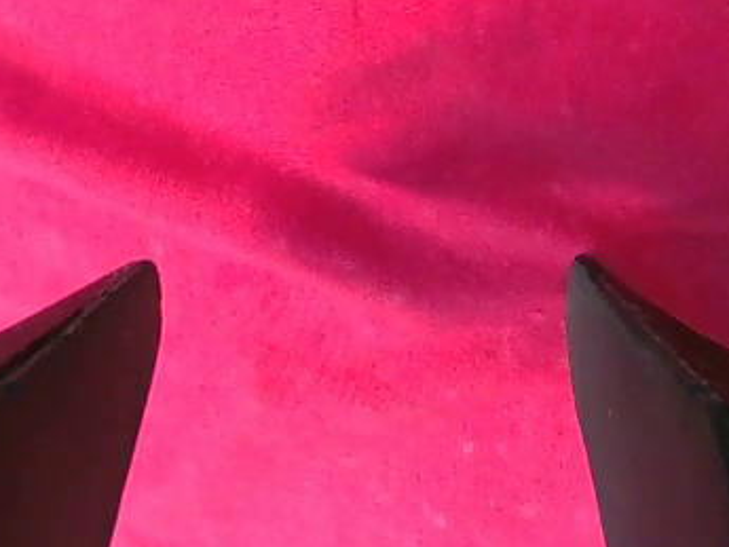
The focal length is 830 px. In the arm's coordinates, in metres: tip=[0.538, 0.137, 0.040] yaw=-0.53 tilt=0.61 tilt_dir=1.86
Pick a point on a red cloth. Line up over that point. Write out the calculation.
Red cloth: pixel (356, 1)
Where the gripper would land: (397, 241)
Gap right in the picture: about -0.006 m
Gap up in the picture: about 0.046 m
Picture right, in the arm's axes = (cos(yaw), sin(yaw)) = (cos(-0.53), sin(-0.53)) = (0.863, -0.506)
Picture up, in the arm's axes = (-sin(yaw), cos(yaw)) = (0.506, 0.863)
Move = gap right * picture right + gap up * picture up = -0.006 * (0.863, -0.506) + 0.046 * (0.506, 0.863) = (0.018, 0.043) m
Goal = tip + move = (0.538, 0.137) + (0.018, 0.043) = (0.556, 0.180) m
Distance to move = sqrt(0.018^2 + 0.043^2) = 0.047 m
Lined up already (within 0.02 m)? 0.047 >= 0.02, so no
